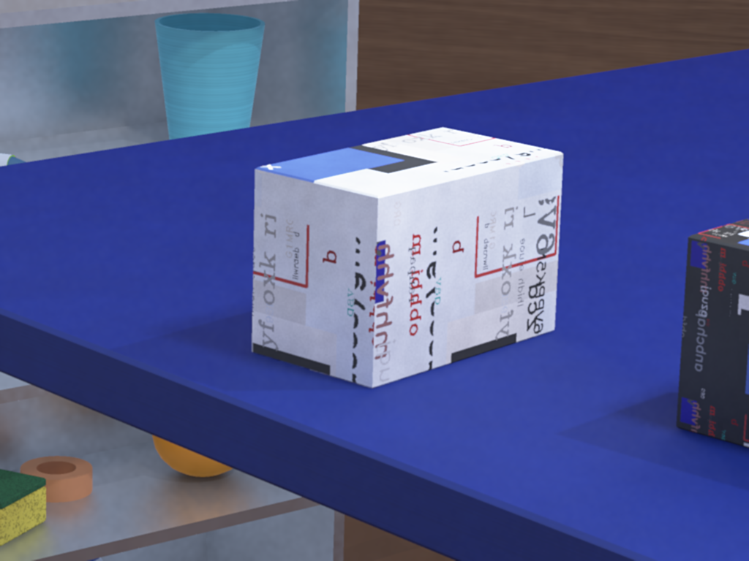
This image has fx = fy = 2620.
**I want to know how far the box at (404, 254) is from the camera. Give it in mm.**
I'd estimate 1050 millimetres.

**What's the spatial distance between the box at (404, 254) and the surface at (439, 180) (mm)?**
That's roughly 34 millimetres.

**Which one is farther, camera-wise: the surface at (371, 364) or the surface at (499, 33)?**
Looks like the surface at (499, 33).

**Estimate the camera's range to the surface at (673, 357). Give it in mm.**
Its depth is about 1106 millimetres.

**how far the surface at (499, 33) from the surface at (673, 357)
Give it in mm.**
Approximately 2435 millimetres.

**Range to the surface at (372, 196) (mm)?**
It's 1032 millimetres away.

**Less than 2000 millimetres between the lens and the surface at (439, 180)?**
Yes

